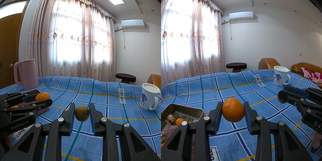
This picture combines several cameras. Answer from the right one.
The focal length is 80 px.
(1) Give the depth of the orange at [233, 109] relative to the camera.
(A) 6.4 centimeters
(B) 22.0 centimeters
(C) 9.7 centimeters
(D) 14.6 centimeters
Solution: (C) 9.7 centimeters
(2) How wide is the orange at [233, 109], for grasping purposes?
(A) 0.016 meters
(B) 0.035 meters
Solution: (B) 0.035 meters
